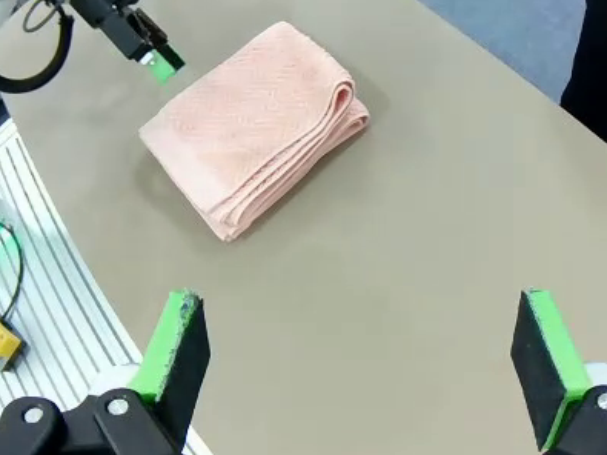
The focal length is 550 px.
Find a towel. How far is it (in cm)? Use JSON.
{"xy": [254, 126], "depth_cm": 66.7}
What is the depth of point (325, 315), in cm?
60.5
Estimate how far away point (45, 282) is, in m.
0.840
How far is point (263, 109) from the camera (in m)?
0.675
